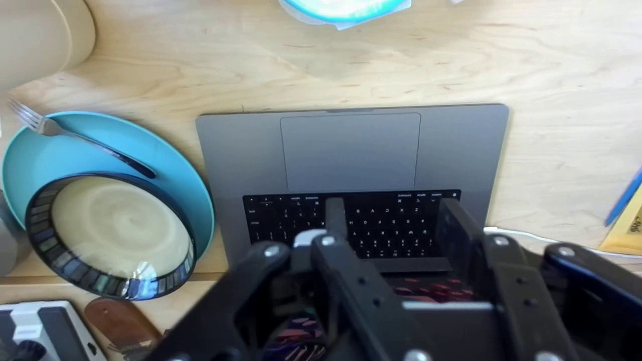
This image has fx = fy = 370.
[request] The trackpad, length end to end? Measure in centimeters. Round it. Digits only.
[reply] 16
[request] What's the spatial distance between the trackpad at (351, 152) and the bowl at (110, 233)? Measure in centimeters. Round it. Digits only.
[reply] 34
[request] Say the depth of the bowl at (110, 233). Measure in centimeters. Round it. Digits only.
[reply] 49
